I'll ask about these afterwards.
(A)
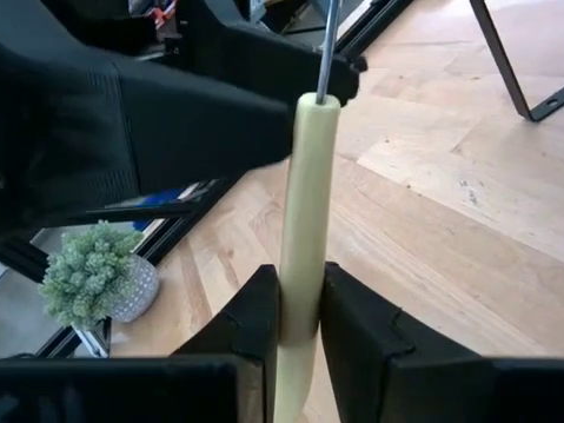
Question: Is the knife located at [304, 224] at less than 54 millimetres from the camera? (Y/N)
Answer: N.

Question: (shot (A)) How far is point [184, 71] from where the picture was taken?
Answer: 152 millimetres.

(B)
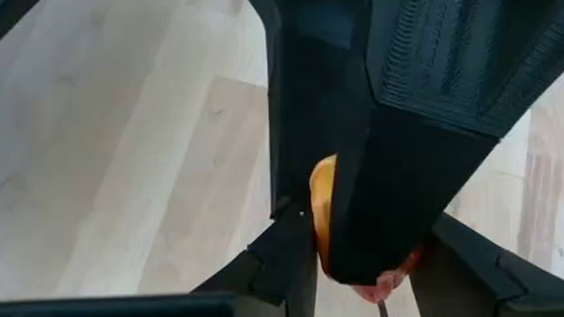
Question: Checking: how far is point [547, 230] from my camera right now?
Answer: 271 millimetres.

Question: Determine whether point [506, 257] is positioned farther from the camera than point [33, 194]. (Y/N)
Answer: N.

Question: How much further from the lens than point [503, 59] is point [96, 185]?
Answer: 229 millimetres.

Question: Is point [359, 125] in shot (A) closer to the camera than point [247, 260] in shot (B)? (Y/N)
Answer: N.

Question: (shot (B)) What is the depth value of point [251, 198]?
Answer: 285 millimetres.

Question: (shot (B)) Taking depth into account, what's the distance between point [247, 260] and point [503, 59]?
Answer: 54 millimetres.

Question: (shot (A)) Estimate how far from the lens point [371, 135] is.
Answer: 453 millimetres.

